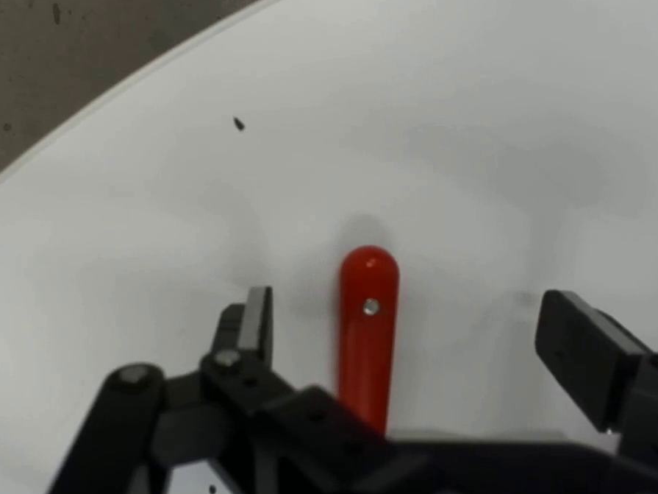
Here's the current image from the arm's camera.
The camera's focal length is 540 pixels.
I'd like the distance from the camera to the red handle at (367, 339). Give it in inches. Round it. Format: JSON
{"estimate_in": 6}
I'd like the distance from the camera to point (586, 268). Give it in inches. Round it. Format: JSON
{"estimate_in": 7}
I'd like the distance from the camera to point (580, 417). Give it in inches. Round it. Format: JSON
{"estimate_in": 7}
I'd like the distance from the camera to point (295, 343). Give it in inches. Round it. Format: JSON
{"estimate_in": 7}
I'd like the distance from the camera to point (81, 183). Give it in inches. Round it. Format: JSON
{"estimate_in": 6}
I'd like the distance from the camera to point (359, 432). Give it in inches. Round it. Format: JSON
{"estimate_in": 4}
